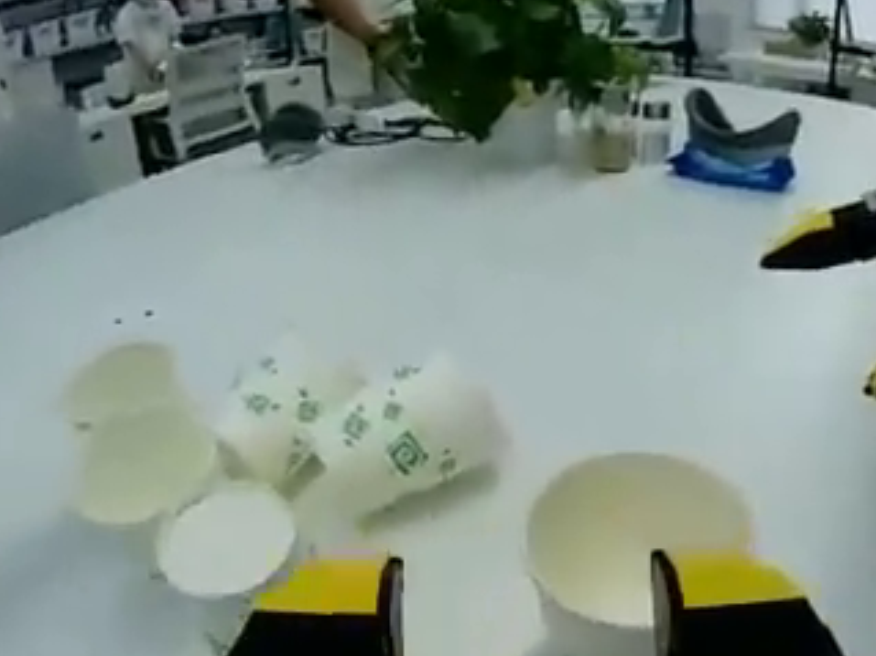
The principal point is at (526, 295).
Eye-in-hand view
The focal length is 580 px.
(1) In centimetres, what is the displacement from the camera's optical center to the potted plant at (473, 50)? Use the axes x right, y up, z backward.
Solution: (-6.1, 29.6, -69.5)
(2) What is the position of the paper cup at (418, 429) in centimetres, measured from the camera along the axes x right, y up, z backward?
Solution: (-4.8, -6.8, -26.3)
